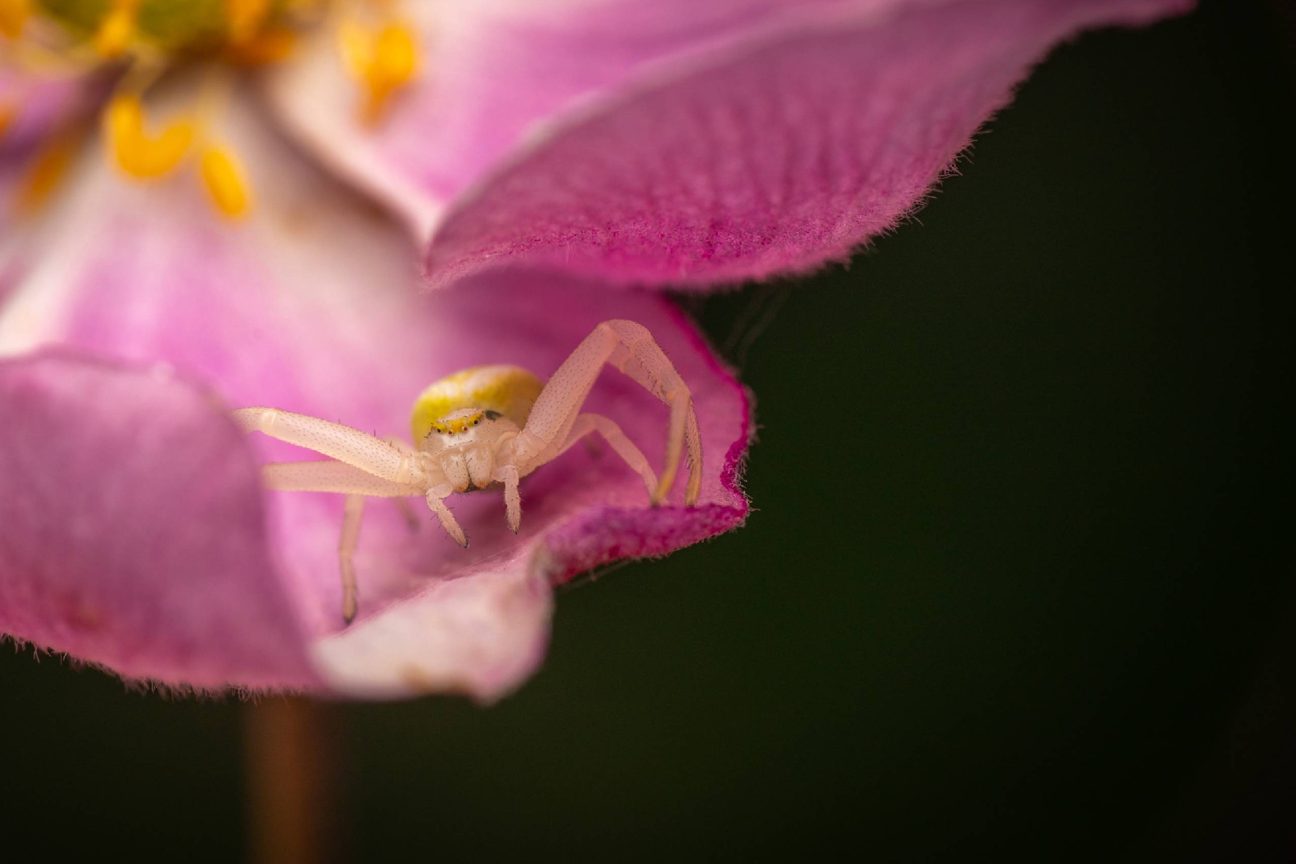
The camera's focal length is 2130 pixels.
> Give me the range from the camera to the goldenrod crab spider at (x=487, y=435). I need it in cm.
The camera is 6.9 centimetres from the goldenrod crab spider at (x=487, y=435).
